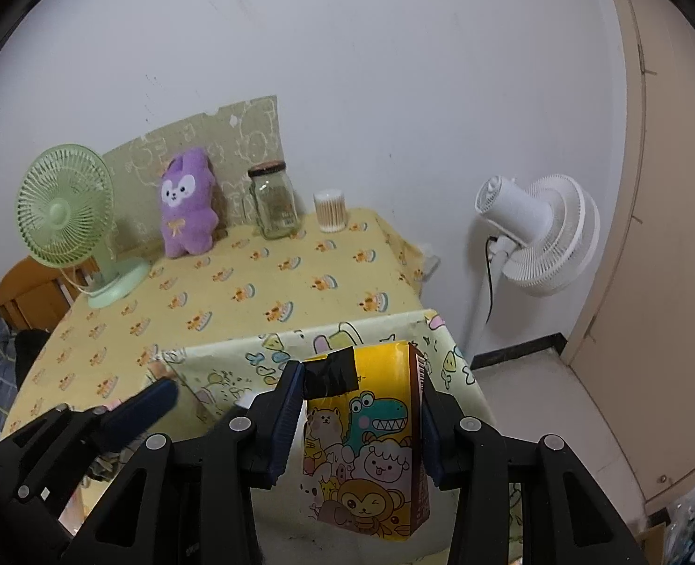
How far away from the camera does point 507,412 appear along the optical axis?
0.90 metres

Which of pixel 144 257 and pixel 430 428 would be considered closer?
pixel 430 428

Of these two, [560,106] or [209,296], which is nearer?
[209,296]

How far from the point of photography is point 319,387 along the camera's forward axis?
110 millimetres

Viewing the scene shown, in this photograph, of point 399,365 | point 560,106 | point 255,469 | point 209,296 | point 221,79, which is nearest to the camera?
point 255,469

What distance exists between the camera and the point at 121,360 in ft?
0.97

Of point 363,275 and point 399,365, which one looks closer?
point 399,365

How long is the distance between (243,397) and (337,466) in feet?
0.39

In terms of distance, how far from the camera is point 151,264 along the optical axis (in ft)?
1.75

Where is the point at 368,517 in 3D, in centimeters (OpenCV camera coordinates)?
(0.7, 8.3, 7.7)

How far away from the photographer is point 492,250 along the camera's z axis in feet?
1.86

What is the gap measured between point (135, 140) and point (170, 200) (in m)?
0.21

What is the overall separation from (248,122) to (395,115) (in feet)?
1.01

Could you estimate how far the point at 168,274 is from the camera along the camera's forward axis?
1.580 ft

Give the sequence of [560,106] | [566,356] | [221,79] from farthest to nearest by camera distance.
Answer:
[566,356], [560,106], [221,79]

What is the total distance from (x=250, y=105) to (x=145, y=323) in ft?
1.51

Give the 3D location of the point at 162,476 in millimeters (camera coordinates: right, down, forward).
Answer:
(-47, 48, 49)

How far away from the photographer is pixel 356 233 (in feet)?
1.71

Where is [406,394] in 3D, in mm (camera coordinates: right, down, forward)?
(19, 37, 89)

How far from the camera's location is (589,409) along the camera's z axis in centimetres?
78.5

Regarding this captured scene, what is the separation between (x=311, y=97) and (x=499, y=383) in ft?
3.85

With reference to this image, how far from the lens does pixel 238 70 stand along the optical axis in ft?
1.45

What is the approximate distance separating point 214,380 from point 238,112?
0.55m
